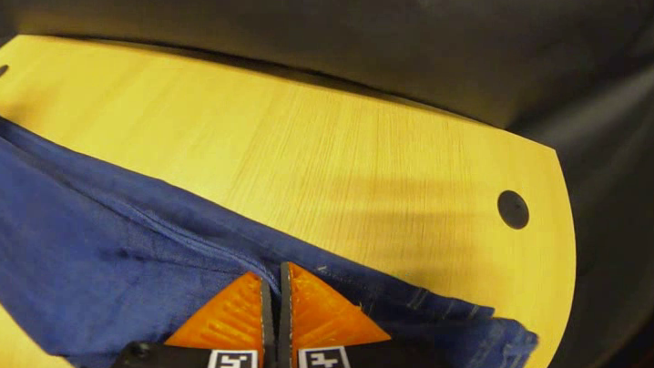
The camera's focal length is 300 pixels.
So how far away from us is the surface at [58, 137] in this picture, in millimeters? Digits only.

214

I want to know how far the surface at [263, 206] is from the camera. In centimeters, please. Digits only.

23.5

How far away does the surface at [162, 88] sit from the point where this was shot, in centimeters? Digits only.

27.6

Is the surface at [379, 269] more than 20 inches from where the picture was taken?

No

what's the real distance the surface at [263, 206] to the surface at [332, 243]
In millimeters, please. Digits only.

65

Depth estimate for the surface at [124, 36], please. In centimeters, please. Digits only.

27.7

